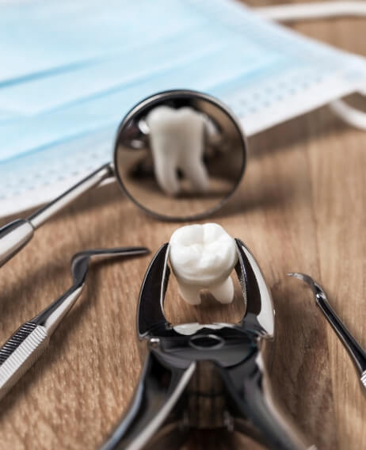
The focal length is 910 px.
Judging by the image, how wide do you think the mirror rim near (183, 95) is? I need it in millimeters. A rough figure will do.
24 mm
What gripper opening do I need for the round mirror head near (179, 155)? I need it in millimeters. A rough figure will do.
24 mm
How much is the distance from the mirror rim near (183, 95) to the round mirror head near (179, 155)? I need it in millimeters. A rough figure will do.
12 mm
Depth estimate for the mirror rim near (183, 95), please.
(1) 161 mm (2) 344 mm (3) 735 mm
1
